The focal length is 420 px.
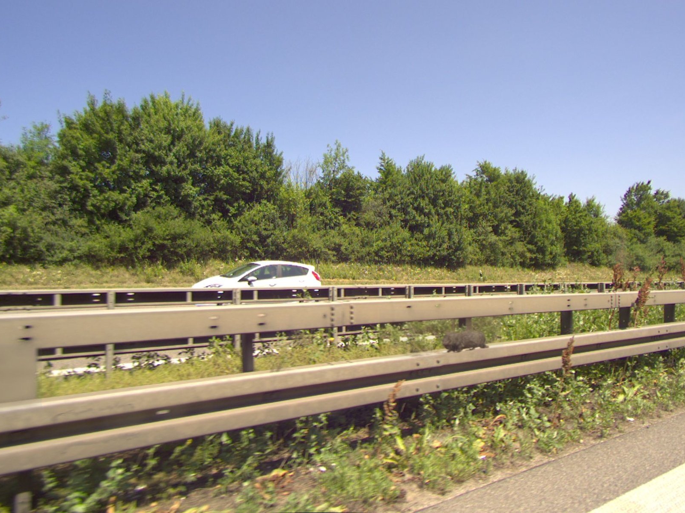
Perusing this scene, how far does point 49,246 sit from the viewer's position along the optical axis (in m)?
21.6

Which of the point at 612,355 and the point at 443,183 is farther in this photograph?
the point at 443,183

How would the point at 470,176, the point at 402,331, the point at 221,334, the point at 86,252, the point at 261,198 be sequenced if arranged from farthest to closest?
the point at 470,176, the point at 261,198, the point at 86,252, the point at 402,331, the point at 221,334

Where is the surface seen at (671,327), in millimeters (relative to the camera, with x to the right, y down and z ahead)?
(4296, 894, 5719)

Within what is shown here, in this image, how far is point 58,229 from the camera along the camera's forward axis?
22434mm

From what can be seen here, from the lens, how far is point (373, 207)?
114ft

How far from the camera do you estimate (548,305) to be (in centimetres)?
468

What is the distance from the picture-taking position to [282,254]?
29.3 m

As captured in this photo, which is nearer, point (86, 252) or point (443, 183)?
point (86, 252)

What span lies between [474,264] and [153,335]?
3812 cm

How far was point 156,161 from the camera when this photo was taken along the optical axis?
24.8 metres

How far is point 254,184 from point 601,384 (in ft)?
87.7

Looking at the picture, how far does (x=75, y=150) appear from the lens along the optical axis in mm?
22950

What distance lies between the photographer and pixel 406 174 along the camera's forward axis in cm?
3715

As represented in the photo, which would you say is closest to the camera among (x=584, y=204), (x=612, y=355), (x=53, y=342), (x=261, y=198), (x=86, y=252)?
(x=53, y=342)

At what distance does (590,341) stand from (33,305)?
5.88 meters

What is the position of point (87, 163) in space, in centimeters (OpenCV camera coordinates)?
(-1460, -509, 2349)

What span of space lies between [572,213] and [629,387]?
1882 inches

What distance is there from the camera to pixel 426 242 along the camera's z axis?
3525 centimetres

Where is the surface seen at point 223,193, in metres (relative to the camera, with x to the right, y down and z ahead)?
(-7.76, -3.95, 27.10)

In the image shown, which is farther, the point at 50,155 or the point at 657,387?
the point at 50,155

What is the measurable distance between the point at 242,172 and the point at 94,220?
9.50 meters

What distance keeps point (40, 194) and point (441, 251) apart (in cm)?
2858
